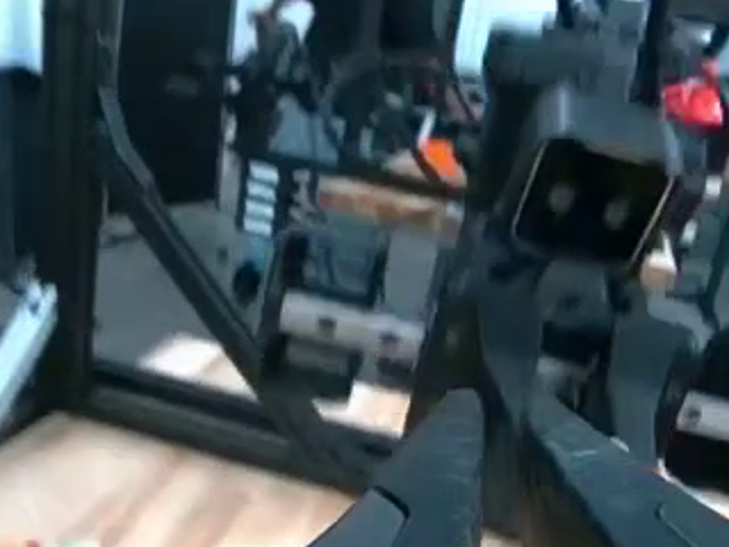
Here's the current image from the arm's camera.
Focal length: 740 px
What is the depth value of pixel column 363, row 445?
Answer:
59.8 cm.
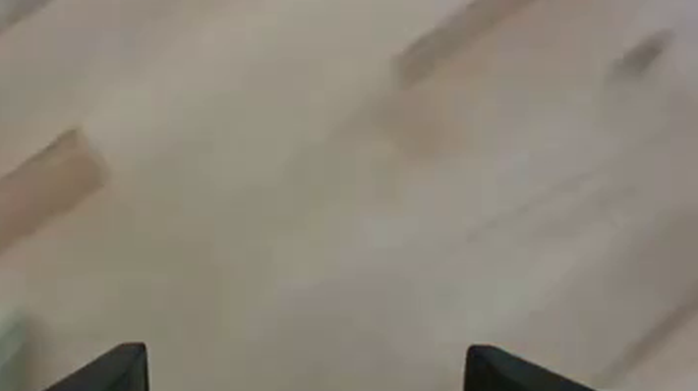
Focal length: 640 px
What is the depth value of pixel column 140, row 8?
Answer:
21.6 cm.
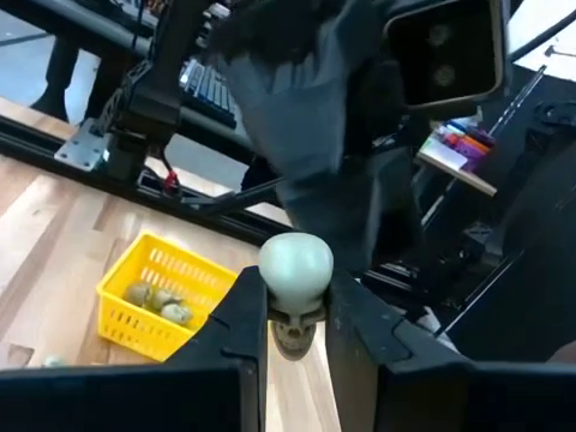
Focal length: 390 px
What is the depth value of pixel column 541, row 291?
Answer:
212.3 cm.
